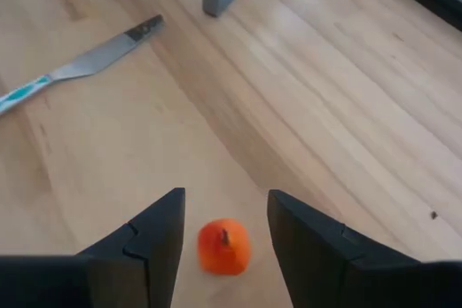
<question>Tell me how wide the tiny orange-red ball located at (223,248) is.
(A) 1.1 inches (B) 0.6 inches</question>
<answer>A</answer>
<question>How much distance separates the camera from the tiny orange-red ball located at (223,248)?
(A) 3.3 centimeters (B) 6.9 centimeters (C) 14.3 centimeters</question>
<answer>C</answer>
